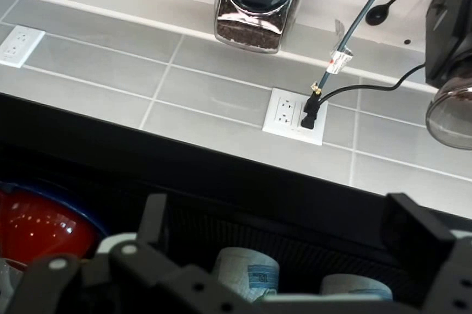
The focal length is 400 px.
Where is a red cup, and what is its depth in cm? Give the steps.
Position in the image: (35, 227)
Edge pixels: (16, 267), (43, 197)
Size in pixels = √((43 - 16)² + (267 - 197)²) = 75 px
True size ≈ 6.7 cm
Distance from the camera = focal length × true size / size in pixels = 400 × 6.7 / 75 = 35.7 cm
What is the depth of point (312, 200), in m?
0.31
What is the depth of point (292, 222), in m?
0.30
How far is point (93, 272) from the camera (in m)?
0.11
